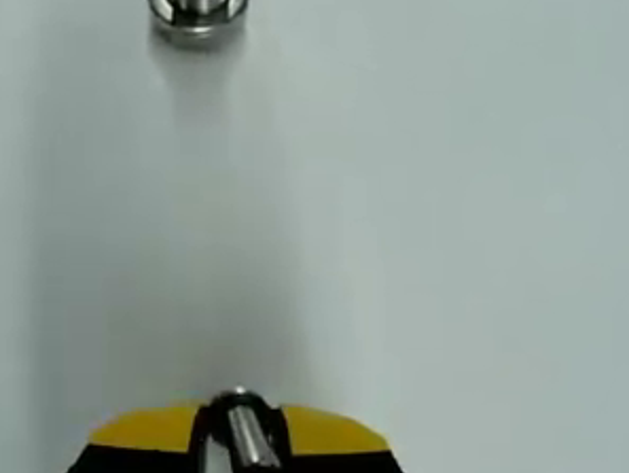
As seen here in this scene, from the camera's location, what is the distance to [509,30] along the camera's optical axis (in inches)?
7.42

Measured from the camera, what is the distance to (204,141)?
0.14m

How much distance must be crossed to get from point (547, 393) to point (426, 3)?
17.1 centimetres

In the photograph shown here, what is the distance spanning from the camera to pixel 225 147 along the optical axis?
14.4 cm

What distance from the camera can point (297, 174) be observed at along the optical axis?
148mm

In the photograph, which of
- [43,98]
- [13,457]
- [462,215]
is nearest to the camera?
[13,457]

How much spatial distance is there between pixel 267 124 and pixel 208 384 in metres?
0.09

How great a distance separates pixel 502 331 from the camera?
6.22 inches

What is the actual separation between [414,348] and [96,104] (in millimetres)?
137

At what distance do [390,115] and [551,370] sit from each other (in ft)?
0.40

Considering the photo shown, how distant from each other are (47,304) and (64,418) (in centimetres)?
3.8

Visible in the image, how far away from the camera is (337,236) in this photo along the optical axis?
148 mm

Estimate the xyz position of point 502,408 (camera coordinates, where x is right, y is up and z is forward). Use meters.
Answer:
(0.075, -0.065, 0.153)

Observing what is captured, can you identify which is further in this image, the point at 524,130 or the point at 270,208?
the point at 524,130

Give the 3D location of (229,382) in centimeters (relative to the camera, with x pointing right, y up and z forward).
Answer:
(-2.5, -4.5, 13.2)

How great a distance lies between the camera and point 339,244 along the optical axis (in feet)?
0.48

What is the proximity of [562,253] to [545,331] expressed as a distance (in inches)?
1.32

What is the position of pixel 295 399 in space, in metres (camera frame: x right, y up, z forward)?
(-0.004, -0.051, 0.136)

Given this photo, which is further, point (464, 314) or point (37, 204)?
point (464, 314)

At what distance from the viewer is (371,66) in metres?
0.16

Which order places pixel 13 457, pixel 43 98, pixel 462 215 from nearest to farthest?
pixel 13 457
pixel 43 98
pixel 462 215

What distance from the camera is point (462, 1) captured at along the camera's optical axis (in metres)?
0.18

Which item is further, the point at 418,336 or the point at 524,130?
the point at 524,130
